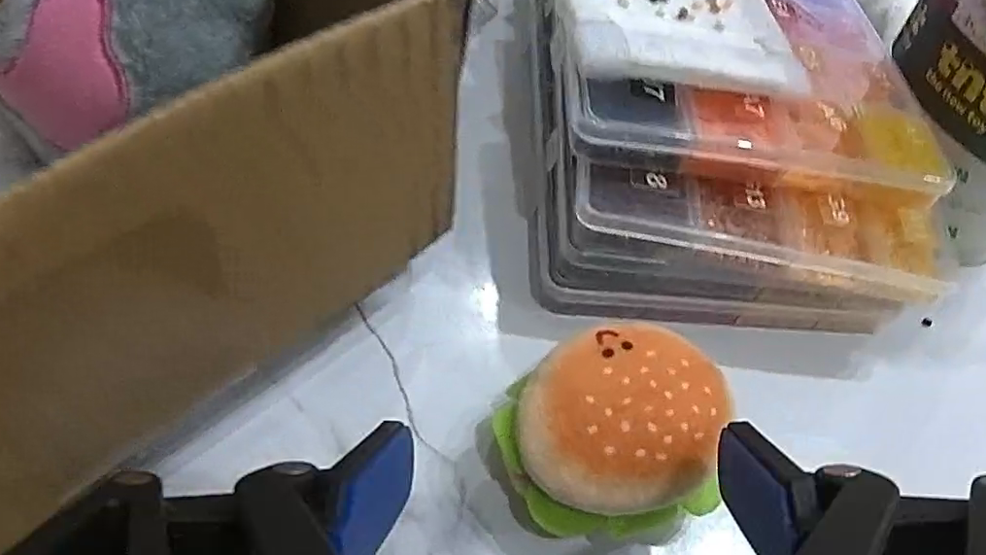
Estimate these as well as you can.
Input: Not the length, the width: how wide is the plush hamburger in inches? No need to be exact. Answer in JSON.
Output: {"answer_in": 2}
Input: Tell me how far into the scene the cardboard box @ (179, 252) sits, measured from the camera. Measure in inches. No need to be exact. Answer in JSON.
Output: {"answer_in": 5}
Input: So how far away from us is the plush hamburger in this picture in inches? No need to be exact. Answer in JSON.
Output: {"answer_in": 6}
